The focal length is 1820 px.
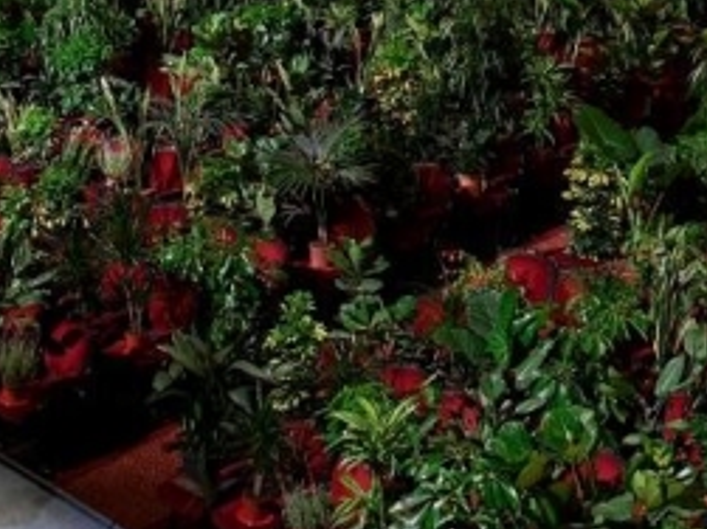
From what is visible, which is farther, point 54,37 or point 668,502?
point 54,37

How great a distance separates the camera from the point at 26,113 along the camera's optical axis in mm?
11599

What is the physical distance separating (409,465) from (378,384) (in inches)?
33.3

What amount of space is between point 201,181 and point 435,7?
10.4ft

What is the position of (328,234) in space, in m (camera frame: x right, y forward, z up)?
(-0.16, 11.49, 0.19)

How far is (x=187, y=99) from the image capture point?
1199cm

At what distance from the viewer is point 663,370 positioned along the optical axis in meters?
8.83

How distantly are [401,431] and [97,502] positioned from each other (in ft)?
7.26

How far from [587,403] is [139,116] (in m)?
5.01

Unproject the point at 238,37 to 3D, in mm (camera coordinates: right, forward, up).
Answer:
(-853, 13406, 1675)

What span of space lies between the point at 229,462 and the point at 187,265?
1529mm

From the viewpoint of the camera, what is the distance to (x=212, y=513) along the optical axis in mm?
8293

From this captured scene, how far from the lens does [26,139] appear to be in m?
11.6

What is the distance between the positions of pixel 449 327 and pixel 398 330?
458 millimetres

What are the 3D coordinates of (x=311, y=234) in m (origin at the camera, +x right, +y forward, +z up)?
(-0.27, 11.70, 0.19)

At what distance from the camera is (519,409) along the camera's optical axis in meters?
8.42

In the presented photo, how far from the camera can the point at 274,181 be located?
11244 millimetres

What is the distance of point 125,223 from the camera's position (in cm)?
1000

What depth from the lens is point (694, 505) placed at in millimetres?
7457
